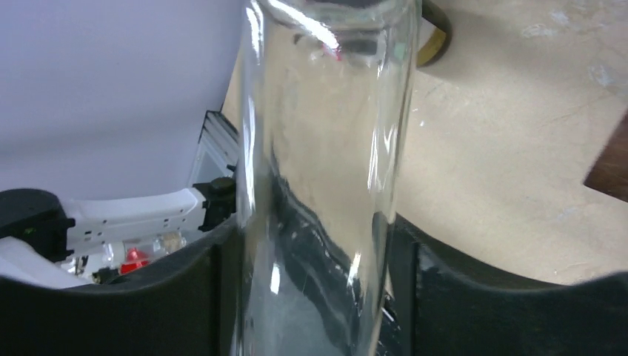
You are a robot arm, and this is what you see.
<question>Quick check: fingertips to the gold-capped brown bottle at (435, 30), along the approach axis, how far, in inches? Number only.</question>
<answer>10.8</answer>
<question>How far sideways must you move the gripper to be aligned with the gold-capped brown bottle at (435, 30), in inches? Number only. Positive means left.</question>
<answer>-5.1</answer>
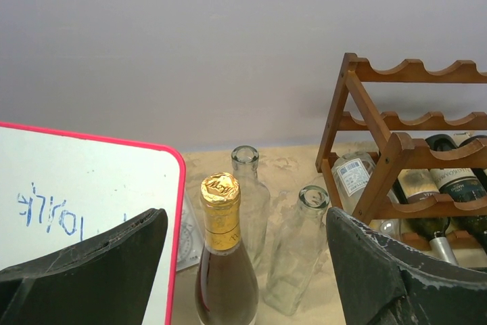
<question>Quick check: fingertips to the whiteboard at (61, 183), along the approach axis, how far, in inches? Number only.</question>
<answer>4.9</answer>
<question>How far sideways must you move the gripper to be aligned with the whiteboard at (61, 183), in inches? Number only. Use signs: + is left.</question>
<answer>8.6</answer>
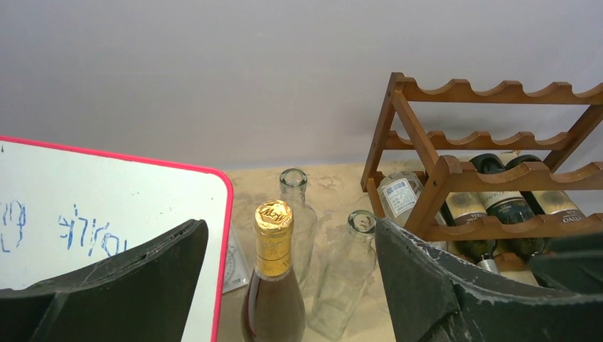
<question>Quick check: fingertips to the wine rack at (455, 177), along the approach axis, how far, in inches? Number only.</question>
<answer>6.0</answer>
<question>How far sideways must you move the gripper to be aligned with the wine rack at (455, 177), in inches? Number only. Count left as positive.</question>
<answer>-7.1</answer>
